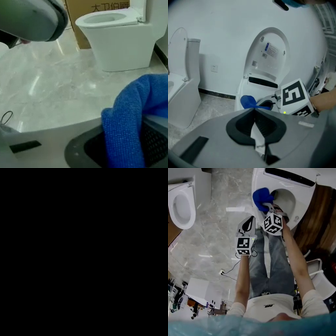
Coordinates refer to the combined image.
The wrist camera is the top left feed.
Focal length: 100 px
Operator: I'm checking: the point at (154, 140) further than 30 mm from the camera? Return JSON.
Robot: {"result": true}
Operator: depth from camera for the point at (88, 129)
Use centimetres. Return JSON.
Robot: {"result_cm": 8.1}
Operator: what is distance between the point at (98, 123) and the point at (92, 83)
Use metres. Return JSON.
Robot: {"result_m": 0.708}
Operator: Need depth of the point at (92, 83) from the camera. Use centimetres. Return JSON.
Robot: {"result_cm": 79.4}
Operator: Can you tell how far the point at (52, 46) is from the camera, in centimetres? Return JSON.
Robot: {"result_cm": 140.9}
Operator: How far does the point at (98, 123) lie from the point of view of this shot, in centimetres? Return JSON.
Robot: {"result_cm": 8.9}
